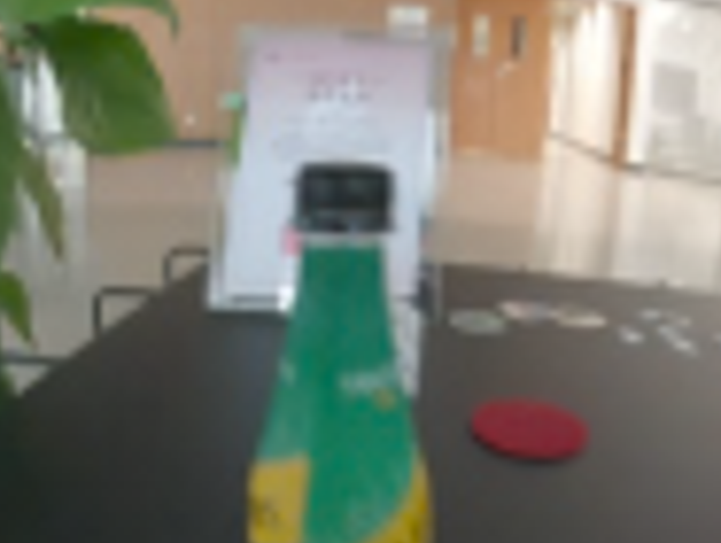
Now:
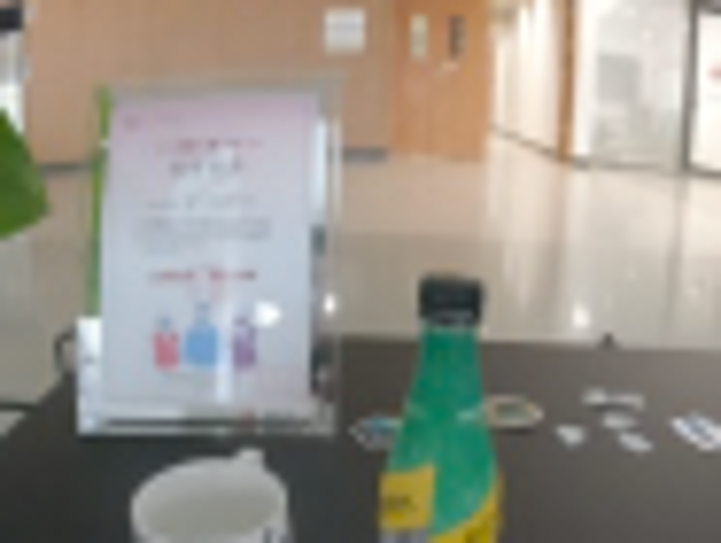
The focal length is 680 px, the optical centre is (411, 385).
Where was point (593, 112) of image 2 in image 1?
[648, 120]
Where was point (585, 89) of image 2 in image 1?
[641, 97]
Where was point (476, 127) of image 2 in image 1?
[534, 129]
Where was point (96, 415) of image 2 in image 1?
[225, 292]
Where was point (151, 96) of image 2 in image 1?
[290, 36]
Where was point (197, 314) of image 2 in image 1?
hidden
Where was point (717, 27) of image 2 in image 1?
out of view
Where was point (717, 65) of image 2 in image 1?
out of view
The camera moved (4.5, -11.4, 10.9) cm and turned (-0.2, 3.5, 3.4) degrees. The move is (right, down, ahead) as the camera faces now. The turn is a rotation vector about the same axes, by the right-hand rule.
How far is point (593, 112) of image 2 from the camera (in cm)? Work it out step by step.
In image 1: (648, 120)
Lens distortion: too large to triangulate
Estimated depth ≈ 605.7 cm
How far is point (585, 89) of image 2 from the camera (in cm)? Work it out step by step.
In image 1: (641, 97)
Lens distortion: too large to triangulate
Estimated depth ≈ 598.7 cm
